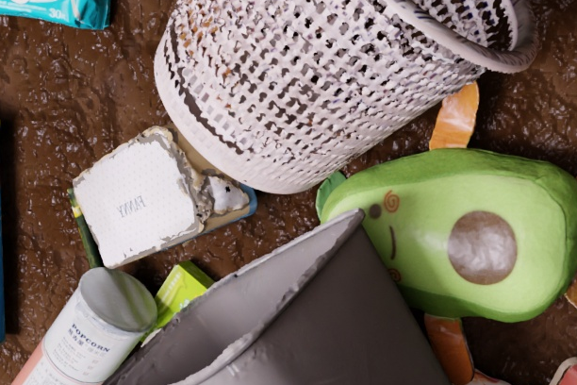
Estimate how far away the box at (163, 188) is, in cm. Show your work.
Edge pixels: (102, 262), (253, 189)
Actual span ≈ 13.3 cm
Apparent span = sqrt((253 - 102)^2 + (262 - 189)^2) = 168 px
Focal length ≈ 870 px
Distance = focal length * actual span / apparent span = 870 * 13.3 / 168 = 68.9 cm
